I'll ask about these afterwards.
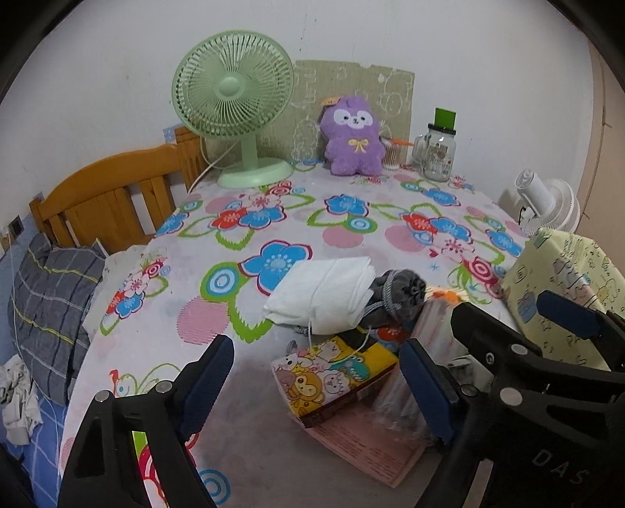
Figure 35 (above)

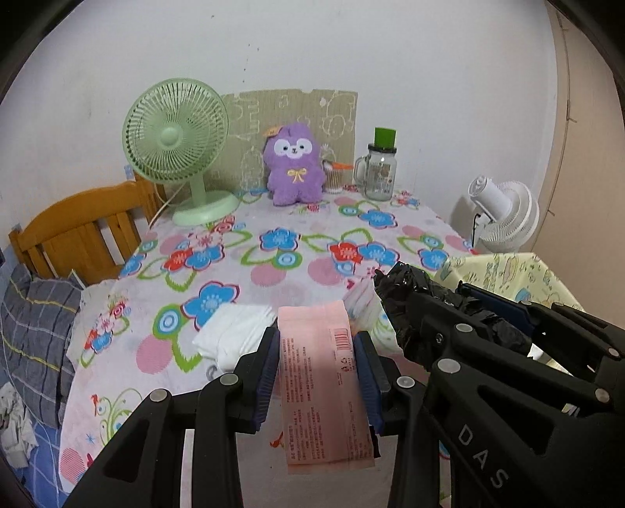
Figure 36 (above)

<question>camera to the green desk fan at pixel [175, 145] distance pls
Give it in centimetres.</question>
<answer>32.9 cm</answer>
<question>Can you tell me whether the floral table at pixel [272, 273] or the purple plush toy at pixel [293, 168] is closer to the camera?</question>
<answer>the floral table</answer>
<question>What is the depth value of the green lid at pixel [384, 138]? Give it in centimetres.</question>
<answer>48.2 cm</answer>
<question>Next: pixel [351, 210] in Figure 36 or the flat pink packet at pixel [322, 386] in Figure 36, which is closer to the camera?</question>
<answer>the flat pink packet at pixel [322, 386] in Figure 36</answer>
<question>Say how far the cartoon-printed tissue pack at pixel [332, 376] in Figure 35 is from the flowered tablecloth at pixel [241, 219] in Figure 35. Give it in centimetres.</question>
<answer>28.5 cm</answer>
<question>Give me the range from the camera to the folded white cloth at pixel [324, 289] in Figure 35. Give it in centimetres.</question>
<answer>17.9 cm</answer>
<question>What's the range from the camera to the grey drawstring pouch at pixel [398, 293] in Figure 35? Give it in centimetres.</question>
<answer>17.4 cm</answer>
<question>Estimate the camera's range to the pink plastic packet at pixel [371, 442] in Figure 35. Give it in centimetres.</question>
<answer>12.3 cm</answer>
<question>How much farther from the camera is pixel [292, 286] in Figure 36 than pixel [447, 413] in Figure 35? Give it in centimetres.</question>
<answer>27.0 cm</answer>
